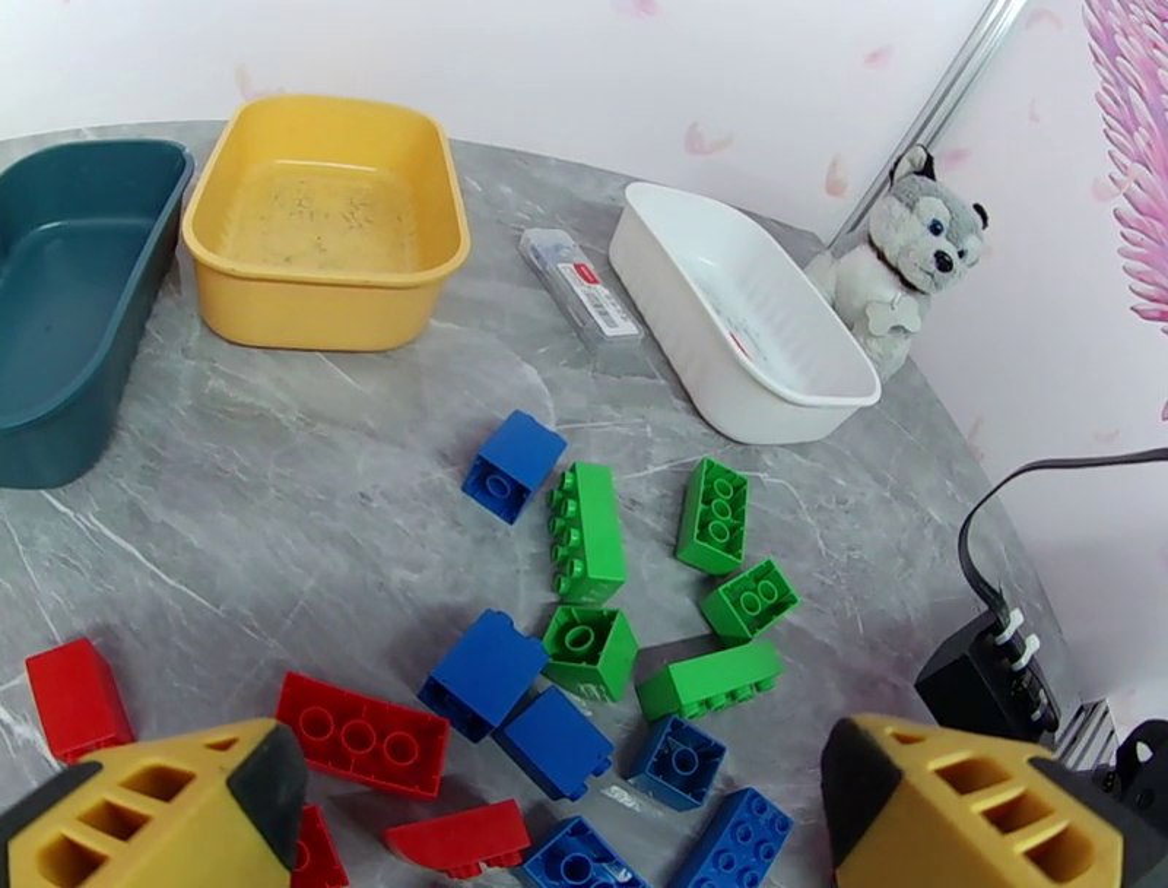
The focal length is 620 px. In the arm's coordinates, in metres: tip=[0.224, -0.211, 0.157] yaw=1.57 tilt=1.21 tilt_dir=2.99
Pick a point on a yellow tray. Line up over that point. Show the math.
Yellow tray: at (326, 235)
Going straight down, the gripper lands at: (438, 817)
Gap right in the picture ≈ -0.119 m
Gap up in the picture ≈ 0.338 m
Picture right, in the arm's axes = (cos(yaw), sin(yaw)) = (cos(1.57), sin(1.57)) = (0.001, 1.000)
Picture up, in the arm's axes = (-sin(yaw), cos(yaw)) = (-1.000, 0.001)
Move = gap right × picture right + gap up × picture up = -0.119 × (0.001, 1.000) + 0.338 × (-1.000, 0.001) = (-0.338, -0.119) m
New position = tip + move = (0.224, -0.211) + (-0.338, -0.119) = (-0.114, -0.330) m
Length of the move = √((-0.338)² + (-0.119)²) = 0.358 m
Lined up before moving (within 0.02 m)? 0.358 ≥ 0.02, so no
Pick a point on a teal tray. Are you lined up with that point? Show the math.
Teal tray: at (86, 208)
Going straight down, the gripper lands at: (438, 817)
Gap right in the picture ≈ -0.304 m
Gap up in the picture ≈ 0.298 m
Picture right, in the arm's axes = (cos(yaw), sin(yaw)) = (cos(1.57), sin(1.57)) = (0.001, 1.000)
Picture up, in the arm's axes = (-sin(yaw), cos(yaw)) = (-1.000, 0.001)
Move = gap right × picture right + gap up × picture up = -0.304 × (0.001, 1.000) + 0.298 × (-1.000, 0.001) = (-0.298, -0.304) m
New position = tip + move = (0.224, -0.211) + (-0.298, -0.304) = (-0.074, -0.515) m
Length of the move = √((-0.298)² + (-0.304)²) = 0.426 m
Lined up (within 0.02 m)? 0.426 ≥ 0.02, so no
